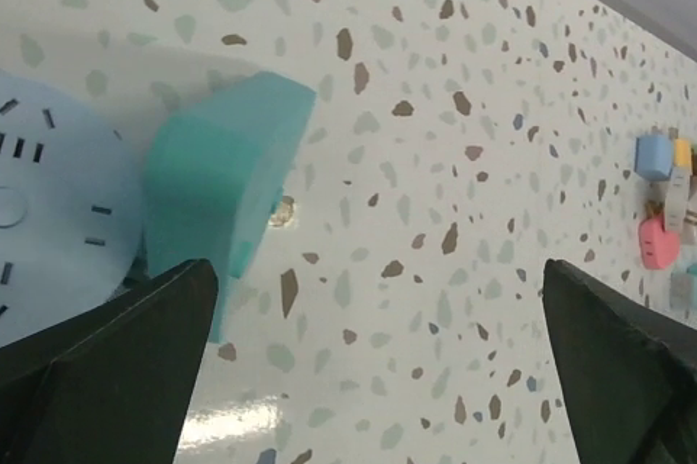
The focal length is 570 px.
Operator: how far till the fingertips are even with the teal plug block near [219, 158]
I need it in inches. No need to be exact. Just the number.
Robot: 1
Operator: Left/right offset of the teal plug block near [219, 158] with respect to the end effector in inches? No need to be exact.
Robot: 2 left
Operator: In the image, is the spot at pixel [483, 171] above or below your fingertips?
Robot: above
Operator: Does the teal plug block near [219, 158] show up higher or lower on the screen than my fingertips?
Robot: higher
